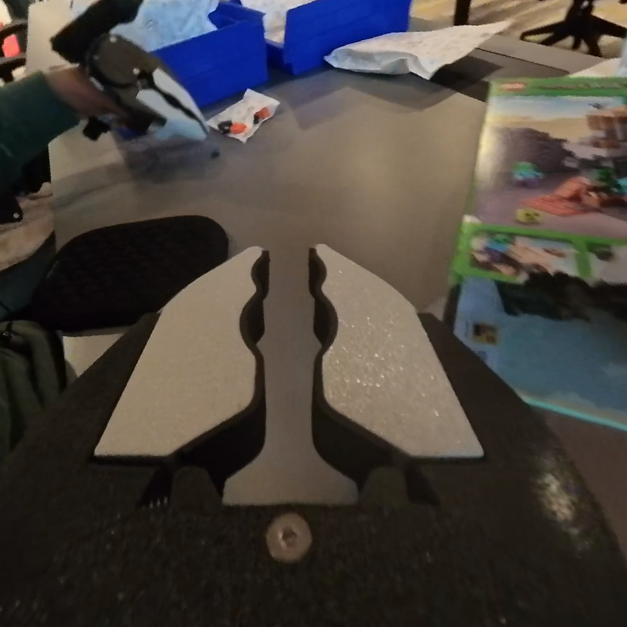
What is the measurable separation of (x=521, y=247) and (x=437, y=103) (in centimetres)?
39.9

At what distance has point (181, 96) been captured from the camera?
0.432m

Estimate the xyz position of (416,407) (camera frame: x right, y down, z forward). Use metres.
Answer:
(0.019, 0.017, 0.075)

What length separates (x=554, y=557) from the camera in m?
0.058

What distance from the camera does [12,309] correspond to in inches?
15.99

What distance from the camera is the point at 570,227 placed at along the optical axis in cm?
20.6

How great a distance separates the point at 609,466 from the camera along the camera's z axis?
22.2cm

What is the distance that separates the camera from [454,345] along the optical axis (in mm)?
89

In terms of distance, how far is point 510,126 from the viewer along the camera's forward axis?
27.5 cm

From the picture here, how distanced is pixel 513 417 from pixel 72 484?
0.077 meters

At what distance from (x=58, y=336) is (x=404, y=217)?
0.338 metres

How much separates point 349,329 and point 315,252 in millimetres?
38

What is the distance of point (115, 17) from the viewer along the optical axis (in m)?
0.326

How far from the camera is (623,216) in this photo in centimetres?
20.7

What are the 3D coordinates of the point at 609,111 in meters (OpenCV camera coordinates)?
(0.211, -0.149, 0.271)

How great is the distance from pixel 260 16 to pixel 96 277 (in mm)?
498

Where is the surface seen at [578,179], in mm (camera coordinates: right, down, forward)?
(158, -84, 229)
